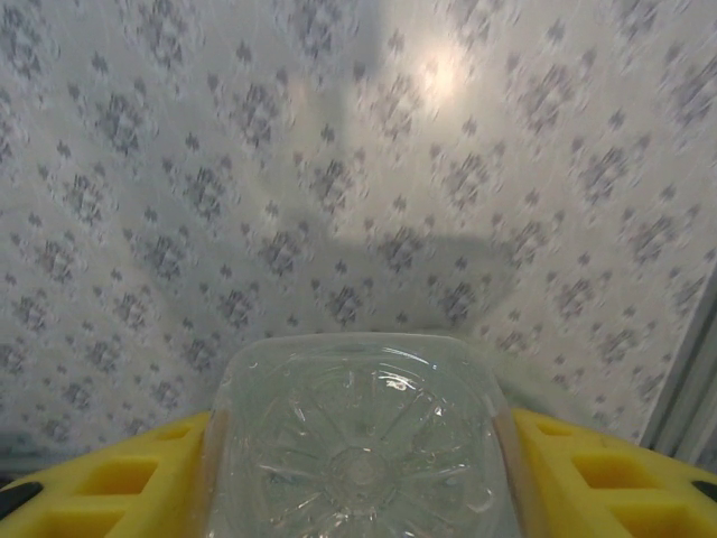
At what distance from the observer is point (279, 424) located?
0.291 ft

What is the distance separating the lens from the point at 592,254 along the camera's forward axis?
41.1cm

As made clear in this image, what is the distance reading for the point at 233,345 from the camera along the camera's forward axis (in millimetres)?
488

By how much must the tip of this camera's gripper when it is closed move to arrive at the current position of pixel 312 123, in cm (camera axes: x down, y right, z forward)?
(-15.5, -4.0, 26.5)

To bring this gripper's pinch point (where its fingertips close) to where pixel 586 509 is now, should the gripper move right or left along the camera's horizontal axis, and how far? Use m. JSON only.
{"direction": "right", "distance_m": 0.031}

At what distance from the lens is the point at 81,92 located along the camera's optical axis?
352 mm

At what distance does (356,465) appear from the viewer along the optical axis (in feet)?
0.278

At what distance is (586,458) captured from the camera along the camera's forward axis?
0.070 m

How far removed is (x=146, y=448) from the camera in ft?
0.252

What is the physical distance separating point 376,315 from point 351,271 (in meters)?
0.059

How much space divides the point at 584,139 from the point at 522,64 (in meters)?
0.082

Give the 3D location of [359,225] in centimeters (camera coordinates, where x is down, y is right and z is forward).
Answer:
(-4.0, -0.1, 40.5)

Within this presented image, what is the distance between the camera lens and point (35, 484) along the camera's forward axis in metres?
0.064

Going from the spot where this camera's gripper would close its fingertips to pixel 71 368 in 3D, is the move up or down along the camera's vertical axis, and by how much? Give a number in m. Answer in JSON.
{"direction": "down", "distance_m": 0.082}

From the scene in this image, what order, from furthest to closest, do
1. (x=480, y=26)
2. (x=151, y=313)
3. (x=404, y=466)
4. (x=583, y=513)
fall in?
(x=151, y=313) > (x=480, y=26) > (x=404, y=466) > (x=583, y=513)

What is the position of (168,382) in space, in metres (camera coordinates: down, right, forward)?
(0.136, -0.230, 0.523)

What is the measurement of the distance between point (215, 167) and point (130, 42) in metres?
0.110

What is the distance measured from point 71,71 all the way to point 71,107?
0.095 feet

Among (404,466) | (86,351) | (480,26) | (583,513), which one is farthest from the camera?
(86,351)

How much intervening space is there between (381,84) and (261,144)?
111mm

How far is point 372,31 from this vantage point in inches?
12.65

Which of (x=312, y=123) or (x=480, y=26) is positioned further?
(x=312, y=123)

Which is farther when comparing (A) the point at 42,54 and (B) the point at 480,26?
(A) the point at 42,54

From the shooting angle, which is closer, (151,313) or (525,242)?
(525,242)

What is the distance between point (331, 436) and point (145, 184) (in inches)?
14.74

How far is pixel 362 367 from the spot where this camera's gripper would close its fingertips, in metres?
0.014

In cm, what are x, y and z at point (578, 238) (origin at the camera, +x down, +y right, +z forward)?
(-2.9, 20.2, 40.2)
